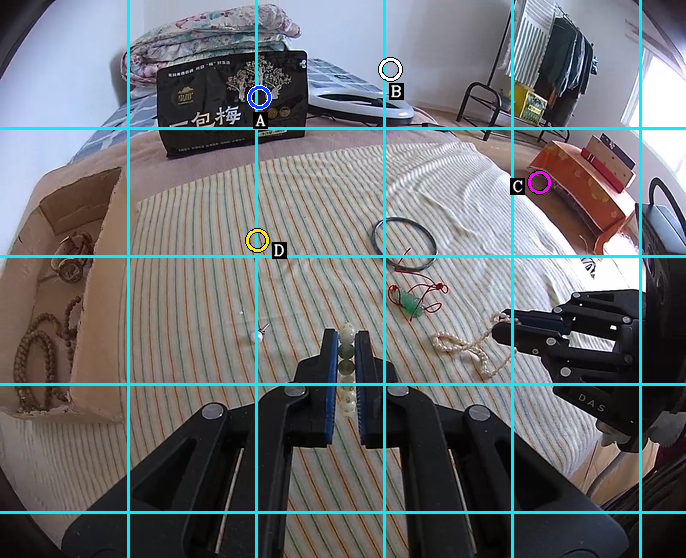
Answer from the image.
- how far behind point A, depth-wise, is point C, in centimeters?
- 96.4 centimeters.
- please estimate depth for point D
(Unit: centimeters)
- 23.9 centimeters.
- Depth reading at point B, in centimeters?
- 141.7 centimeters.
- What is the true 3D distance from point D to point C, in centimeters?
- 177.3 centimeters.
